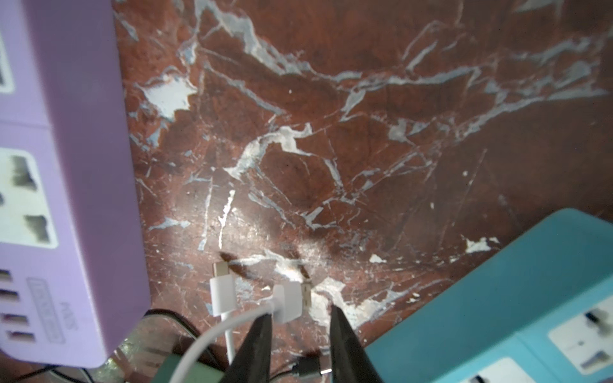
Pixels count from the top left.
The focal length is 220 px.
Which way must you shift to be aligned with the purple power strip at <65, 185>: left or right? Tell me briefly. For the purple power strip at <65, 185>, it's left.
